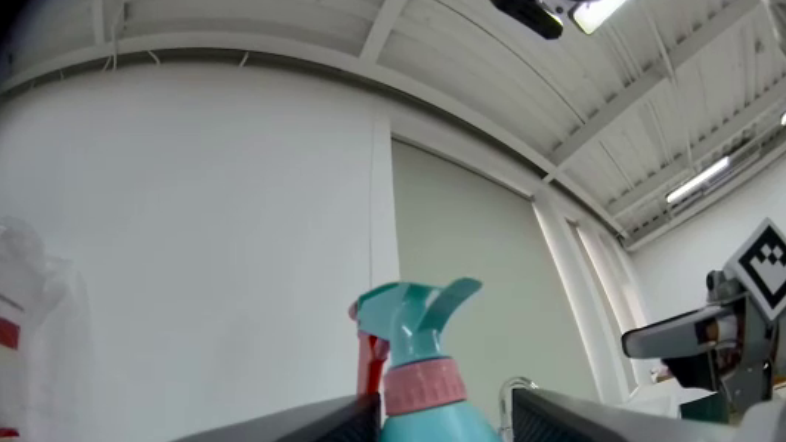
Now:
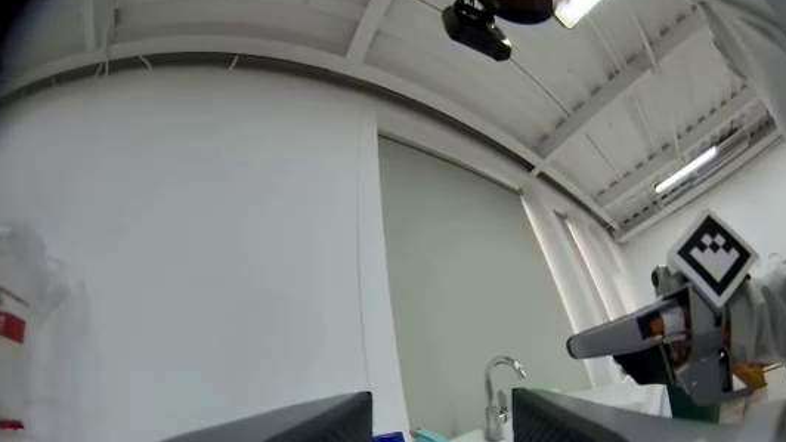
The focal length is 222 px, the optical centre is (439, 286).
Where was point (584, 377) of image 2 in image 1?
[592, 388]
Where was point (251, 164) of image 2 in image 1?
[260, 165]
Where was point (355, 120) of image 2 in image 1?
[367, 122]
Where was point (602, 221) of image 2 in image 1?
[612, 229]
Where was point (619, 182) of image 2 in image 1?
[631, 191]
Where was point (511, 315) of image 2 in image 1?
[523, 327]
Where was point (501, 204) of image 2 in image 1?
[513, 211]
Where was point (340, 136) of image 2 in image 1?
[352, 138]
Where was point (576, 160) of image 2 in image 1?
[589, 168]
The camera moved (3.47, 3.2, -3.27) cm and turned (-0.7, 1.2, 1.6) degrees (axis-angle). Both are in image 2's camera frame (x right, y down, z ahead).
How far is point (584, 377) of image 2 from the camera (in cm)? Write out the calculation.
Same point in image 1: (592, 388)
Lens distortion: too large to triangulate
Depth ~ 135.7 cm
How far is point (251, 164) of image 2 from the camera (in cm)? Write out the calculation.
Same point in image 1: (260, 165)
Lens distortion: too large to triangulate
Depth ~ 59.1 cm
